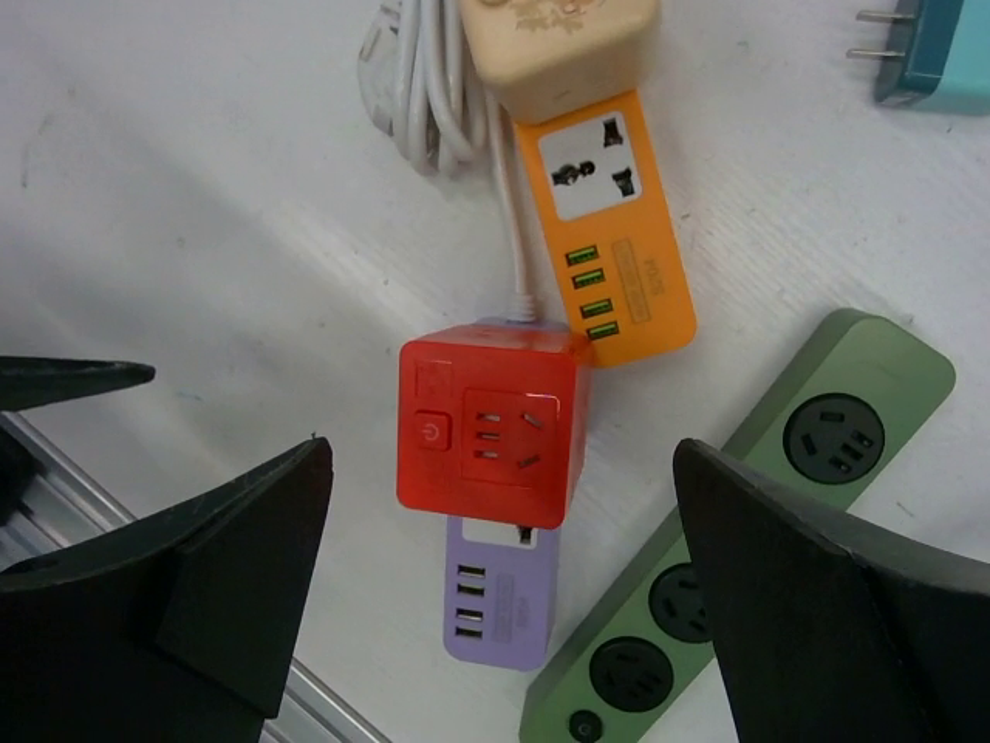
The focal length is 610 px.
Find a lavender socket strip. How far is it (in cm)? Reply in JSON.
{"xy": [500, 610], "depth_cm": 27.5}
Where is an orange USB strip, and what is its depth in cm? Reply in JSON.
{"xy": [590, 161], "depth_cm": 23.4}
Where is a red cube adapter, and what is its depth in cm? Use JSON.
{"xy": [492, 393], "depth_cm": 19.6}
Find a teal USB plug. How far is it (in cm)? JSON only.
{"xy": [936, 54], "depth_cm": 21.1}
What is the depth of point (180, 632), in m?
0.079
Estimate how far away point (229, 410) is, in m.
0.318
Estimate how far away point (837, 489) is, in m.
0.241
